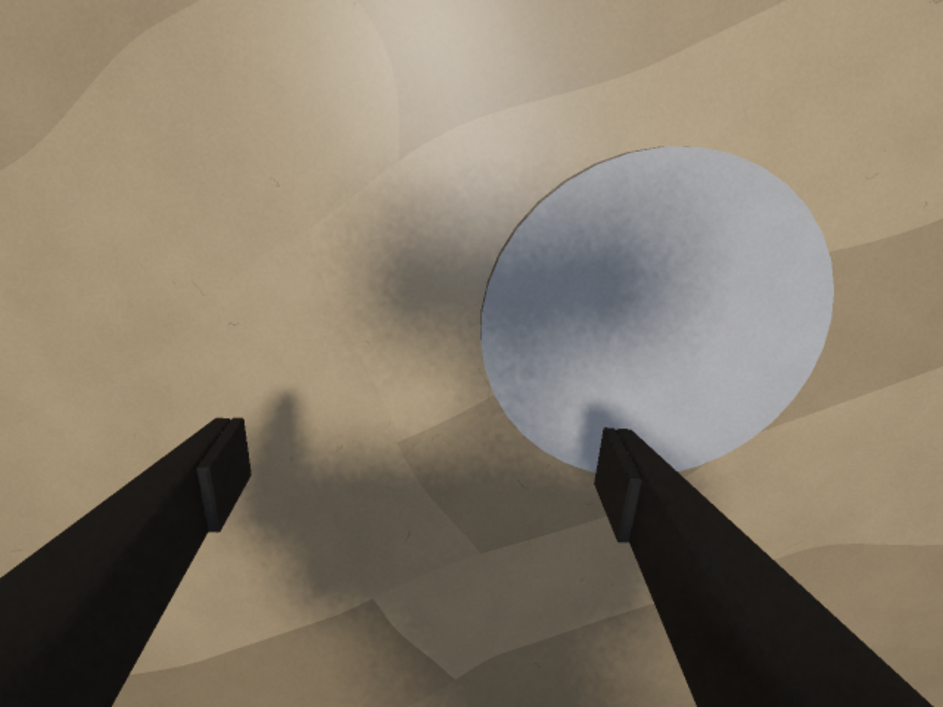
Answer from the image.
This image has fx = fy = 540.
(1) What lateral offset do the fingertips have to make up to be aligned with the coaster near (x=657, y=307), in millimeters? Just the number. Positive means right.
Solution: 58
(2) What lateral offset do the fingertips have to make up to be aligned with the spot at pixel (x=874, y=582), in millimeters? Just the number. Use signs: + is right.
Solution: 142
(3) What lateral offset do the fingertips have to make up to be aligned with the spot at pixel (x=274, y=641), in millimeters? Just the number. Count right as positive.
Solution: -55
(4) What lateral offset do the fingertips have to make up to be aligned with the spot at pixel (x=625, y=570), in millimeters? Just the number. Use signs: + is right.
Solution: 62
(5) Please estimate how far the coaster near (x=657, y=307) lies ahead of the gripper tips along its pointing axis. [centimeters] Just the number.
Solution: 3.1
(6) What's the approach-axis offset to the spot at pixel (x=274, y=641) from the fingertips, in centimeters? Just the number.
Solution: 3.3
